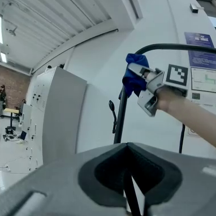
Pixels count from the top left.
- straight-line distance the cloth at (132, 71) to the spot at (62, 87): 31 in
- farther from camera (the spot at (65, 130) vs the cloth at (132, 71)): The spot at (65, 130)
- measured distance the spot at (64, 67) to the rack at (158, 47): 72 in
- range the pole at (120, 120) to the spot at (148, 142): 20 in
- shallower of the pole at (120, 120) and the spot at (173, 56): The pole at (120, 120)
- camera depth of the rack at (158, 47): 9 in
